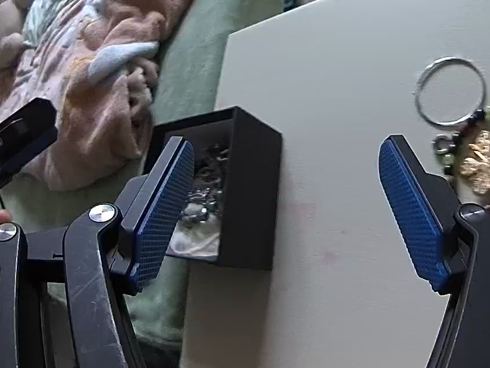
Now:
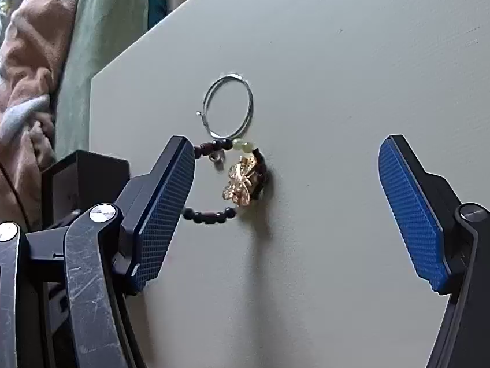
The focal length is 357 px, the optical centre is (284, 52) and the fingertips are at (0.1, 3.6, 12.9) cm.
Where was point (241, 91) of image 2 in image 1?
[471, 77]
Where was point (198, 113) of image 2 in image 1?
[412, 93]
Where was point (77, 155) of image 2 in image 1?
[235, 112]
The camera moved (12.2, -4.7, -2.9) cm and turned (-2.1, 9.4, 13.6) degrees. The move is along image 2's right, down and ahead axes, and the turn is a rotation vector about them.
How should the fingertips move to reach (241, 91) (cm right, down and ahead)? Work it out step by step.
Same point in image 1: (471, 77)
Lens distortion: too large to triangulate
Depth ≈ 26.8 cm
Right of the camera = (x - centre x) × depth / focal length = (241 - 284) × 26.8 / 357 = -3.2 cm
Down from the camera = (y - centre y) × depth / focal length = (91 - 52) × 26.8 / 357 = 2.9 cm
Offset = (right, down, depth) - fingertips = (-3.2, 2.9, 26.8) - (0.1, 3.6, 12.9) = (-3.3, -0.7, 13.9) cm
Is that point where the fingertips would close? no
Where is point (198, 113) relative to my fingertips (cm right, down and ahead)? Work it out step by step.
Same point in image 1: (412, 93)
Lens distortion: small
Corrected for the turn = (412, 93) rotated by (2.1, -9.4, -13.6) degrees = (354, 55)
Shift in x = 354 - 198 = 156 px
Pixels from centre = 354 - 284 = 70 px
Depth = (focal length × move right - pixels from centre × move ahead) / shift = (357 × 12.2 - 70 × (-2.9)) / 156 = (4355.4 - (-203)) / 156 = 4558.4 / 156 = 29.2 cm
Right of the camera ≈ -7.2 cm
Down from the camera ≈ 5.2 cm
Offset = (right, down, depth) - fingertips = (-7.2, 5.2, 29.2) - (0.1, 3.6, 12.9) = (-7.3, 1.6, 16.3) cm
Is that point where the fingertips would close? no
